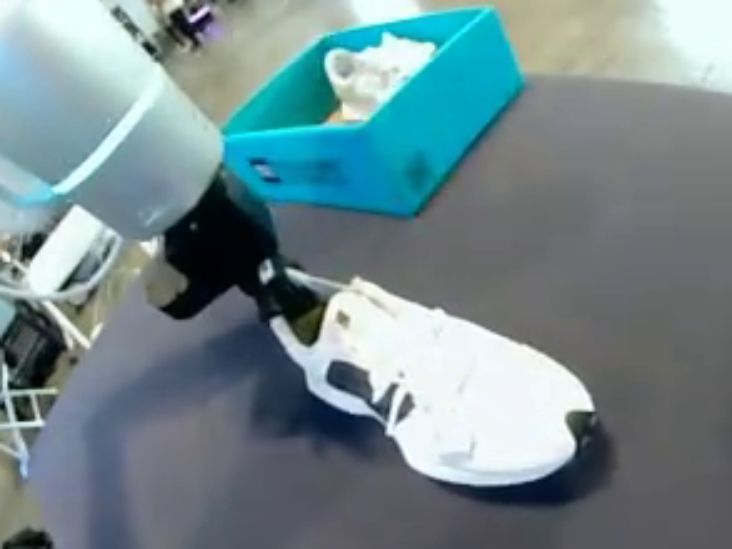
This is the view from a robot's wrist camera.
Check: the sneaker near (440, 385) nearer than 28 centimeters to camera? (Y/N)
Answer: N
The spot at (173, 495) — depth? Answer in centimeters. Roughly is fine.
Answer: Approximately 56 centimeters.
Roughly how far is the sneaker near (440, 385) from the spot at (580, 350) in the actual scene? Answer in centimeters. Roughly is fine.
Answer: About 14 centimeters.
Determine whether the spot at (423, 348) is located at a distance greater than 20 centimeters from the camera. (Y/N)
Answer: Y
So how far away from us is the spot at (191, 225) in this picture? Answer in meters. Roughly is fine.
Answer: Its depth is about 0.35 meters.
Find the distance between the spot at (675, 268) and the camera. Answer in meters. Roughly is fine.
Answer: Depth: 0.42 meters.
